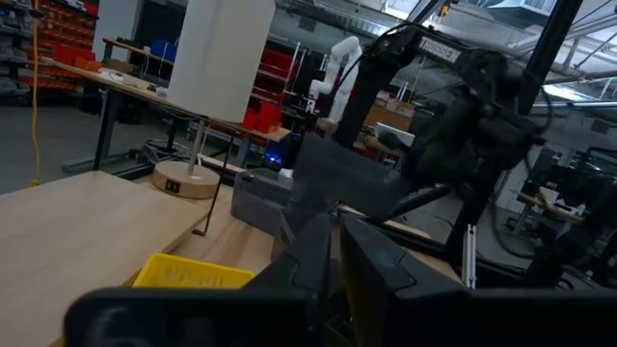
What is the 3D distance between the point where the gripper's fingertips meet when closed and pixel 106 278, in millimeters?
279

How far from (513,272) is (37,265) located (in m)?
0.948

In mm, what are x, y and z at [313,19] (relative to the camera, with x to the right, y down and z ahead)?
(41, -2308, 4568)

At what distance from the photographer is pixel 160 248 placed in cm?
36.4

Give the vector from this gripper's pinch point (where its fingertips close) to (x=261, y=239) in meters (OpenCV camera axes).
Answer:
(-0.101, 0.097, 0.466)

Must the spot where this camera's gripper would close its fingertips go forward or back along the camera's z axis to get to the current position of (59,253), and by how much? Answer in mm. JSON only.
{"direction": "forward", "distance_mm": 184}

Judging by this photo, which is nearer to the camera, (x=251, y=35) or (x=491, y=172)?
(x=251, y=35)

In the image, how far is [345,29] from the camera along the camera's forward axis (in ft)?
14.827

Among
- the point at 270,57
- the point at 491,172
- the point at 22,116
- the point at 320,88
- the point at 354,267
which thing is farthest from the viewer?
the point at 270,57

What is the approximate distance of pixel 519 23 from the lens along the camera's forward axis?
12.114 ft

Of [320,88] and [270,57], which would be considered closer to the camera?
[320,88]

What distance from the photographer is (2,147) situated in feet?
7.478

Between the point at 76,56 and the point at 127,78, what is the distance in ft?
1.199

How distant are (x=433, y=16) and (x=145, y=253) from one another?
4.579 meters

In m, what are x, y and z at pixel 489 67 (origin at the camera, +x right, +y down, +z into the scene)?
(0.266, -0.163, 0.462)

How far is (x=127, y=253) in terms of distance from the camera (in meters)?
0.333

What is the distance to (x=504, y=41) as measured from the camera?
3.879m

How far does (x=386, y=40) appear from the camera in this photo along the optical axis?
62.4 centimetres

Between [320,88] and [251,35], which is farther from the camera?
[320,88]

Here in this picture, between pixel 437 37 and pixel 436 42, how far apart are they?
1.0 centimetres

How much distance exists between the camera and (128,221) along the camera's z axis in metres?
0.397

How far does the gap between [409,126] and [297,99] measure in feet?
4.826

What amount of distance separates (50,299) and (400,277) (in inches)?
11.68

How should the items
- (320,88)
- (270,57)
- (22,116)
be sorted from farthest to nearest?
(270,57)
(22,116)
(320,88)

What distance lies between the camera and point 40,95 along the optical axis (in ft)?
11.205

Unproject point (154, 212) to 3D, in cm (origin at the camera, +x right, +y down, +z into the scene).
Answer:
(-22.1, 5.1, 43.9)

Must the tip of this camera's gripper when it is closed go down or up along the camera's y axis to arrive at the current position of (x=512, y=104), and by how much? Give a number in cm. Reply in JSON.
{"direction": "up", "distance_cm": 12.6}
